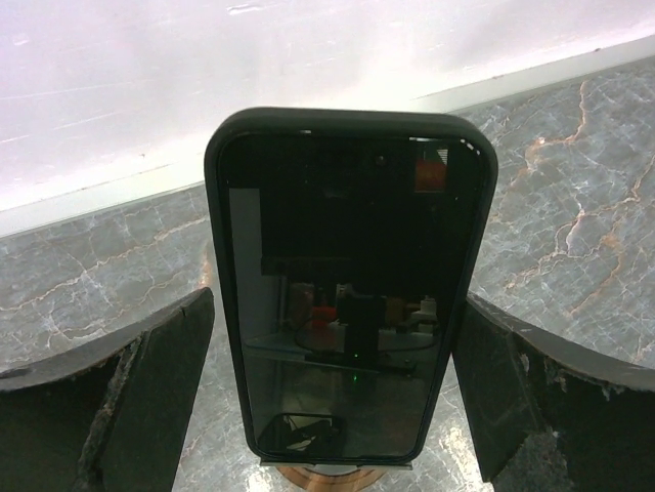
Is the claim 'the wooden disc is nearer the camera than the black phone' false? yes
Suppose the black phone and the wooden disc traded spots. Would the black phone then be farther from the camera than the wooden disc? yes
